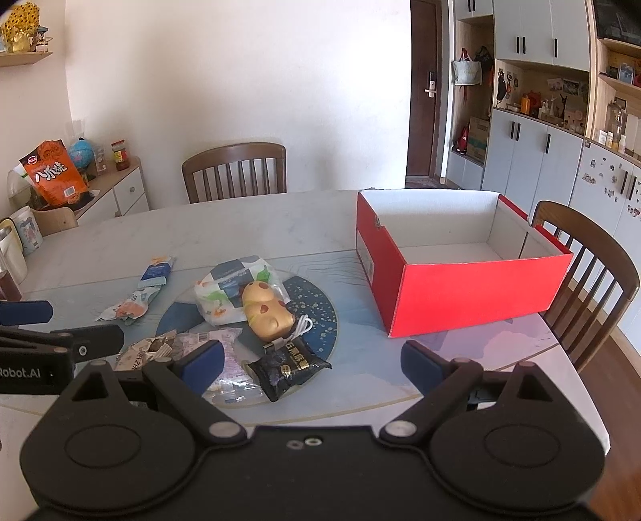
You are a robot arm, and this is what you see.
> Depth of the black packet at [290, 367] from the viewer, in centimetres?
28.4
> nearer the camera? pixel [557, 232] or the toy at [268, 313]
toy at [268, 313]
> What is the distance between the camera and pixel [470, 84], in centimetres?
218.0
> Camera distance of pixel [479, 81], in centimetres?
212.2
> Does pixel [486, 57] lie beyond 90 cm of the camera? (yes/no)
yes
